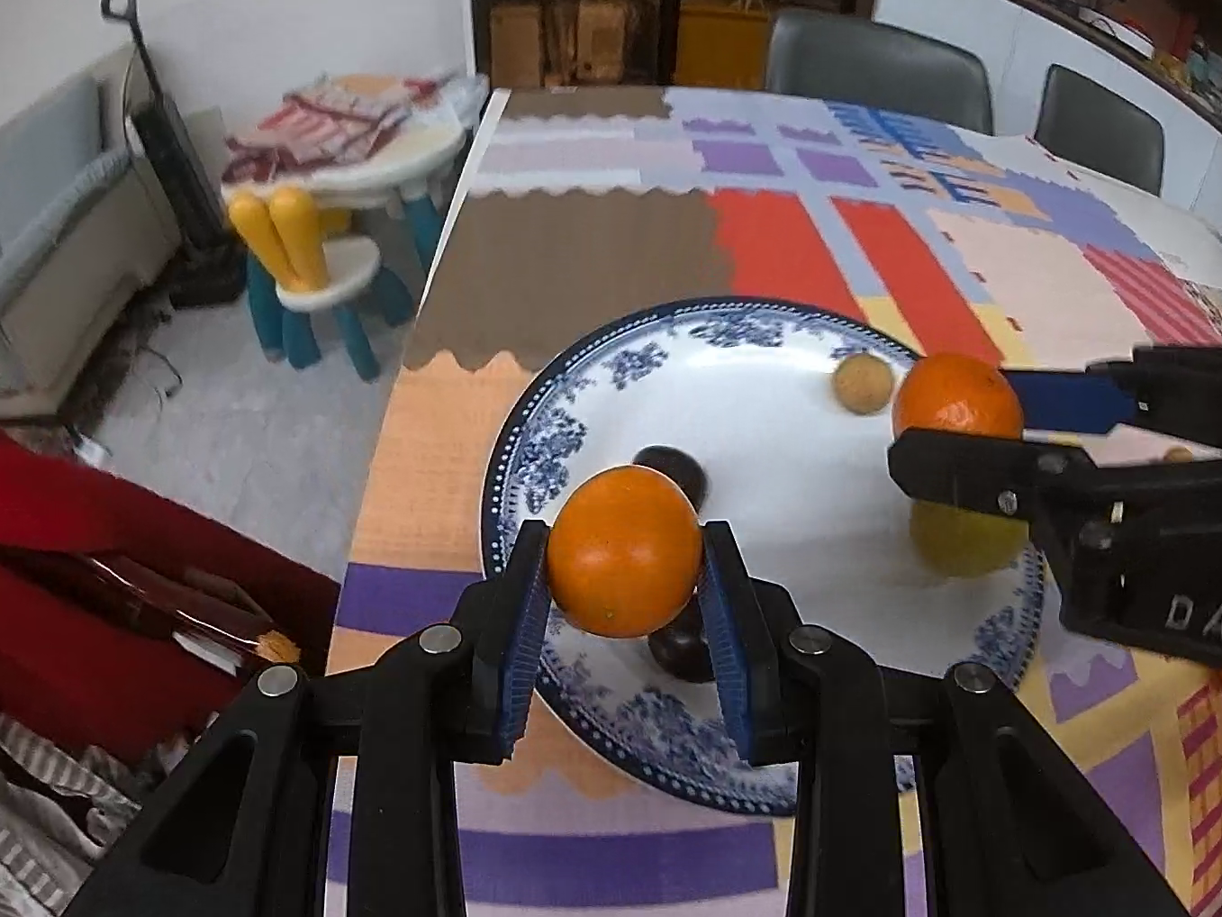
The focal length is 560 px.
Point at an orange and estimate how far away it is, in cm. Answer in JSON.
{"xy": [622, 554], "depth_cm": 9.5}
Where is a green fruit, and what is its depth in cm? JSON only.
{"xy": [957, 541], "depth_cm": 15.3}
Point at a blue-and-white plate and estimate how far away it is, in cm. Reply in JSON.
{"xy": [722, 379], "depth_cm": 23.8}
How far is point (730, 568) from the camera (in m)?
0.10
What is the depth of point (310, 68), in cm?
118.7
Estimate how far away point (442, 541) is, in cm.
18.4
